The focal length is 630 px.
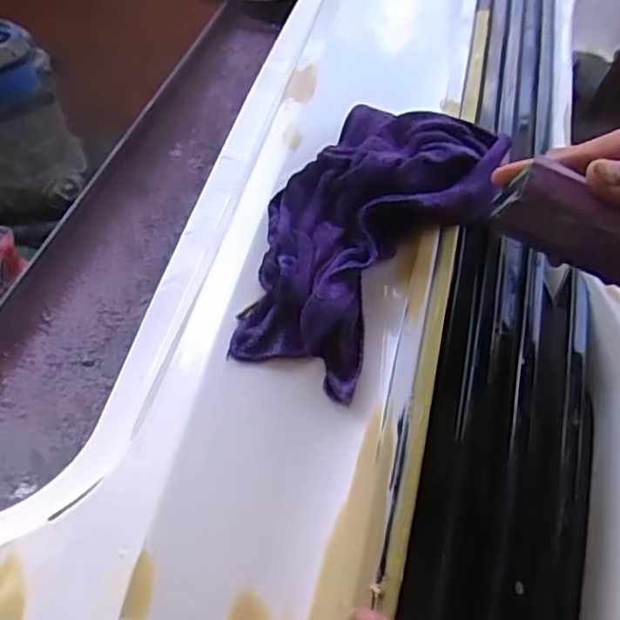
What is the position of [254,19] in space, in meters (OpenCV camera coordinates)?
(-0.088, -0.464, 1.006)

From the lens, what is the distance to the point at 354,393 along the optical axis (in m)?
0.41

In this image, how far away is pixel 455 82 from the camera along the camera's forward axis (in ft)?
3.44

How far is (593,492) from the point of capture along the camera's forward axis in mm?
442

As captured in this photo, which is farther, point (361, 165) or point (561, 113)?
point (561, 113)

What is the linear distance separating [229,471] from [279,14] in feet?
2.72

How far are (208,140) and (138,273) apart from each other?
242mm

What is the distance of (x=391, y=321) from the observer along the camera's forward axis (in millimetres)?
447

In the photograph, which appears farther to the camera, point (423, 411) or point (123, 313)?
point (123, 313)

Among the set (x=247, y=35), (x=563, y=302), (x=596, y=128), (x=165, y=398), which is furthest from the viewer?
(x=596, y=128)

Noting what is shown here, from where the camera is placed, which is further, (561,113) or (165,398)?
(561,113)

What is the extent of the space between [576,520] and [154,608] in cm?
27.1

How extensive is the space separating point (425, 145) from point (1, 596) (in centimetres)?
42.0

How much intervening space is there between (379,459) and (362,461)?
0.41 inches

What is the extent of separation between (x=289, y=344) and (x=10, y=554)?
225 mm

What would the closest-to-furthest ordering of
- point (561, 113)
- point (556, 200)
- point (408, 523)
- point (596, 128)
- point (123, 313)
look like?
1. point (556, 200)
2. point (408, 523)
3. point (123, 313)
4. point (561, 113)
5. point (596, 128)

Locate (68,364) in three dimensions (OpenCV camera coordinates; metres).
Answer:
(-0.234, 0.053, 0.610)

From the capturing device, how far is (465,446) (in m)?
0.43

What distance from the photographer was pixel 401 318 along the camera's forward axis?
0.45m

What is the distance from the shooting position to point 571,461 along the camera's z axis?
423mm

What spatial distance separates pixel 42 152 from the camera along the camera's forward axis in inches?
67.78

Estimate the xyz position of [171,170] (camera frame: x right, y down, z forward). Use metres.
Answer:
(-0.176, -0.177, 0.797)

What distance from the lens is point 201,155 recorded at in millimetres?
823
